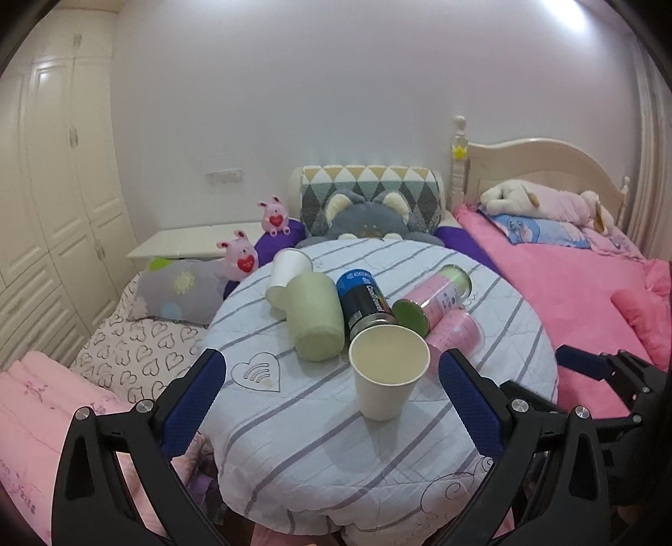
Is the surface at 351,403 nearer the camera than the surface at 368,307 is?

yes

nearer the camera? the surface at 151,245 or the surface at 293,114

That's the surface at 293,114.

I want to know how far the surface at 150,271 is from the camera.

Around 1.073 m.

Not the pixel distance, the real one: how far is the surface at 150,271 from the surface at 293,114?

About 1.064 m.

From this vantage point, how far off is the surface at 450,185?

Somewhere near 1.200 m.

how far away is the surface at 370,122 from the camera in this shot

I'd estimate 1.092 m.

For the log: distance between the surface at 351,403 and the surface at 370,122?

Estimated: 1.232 m.

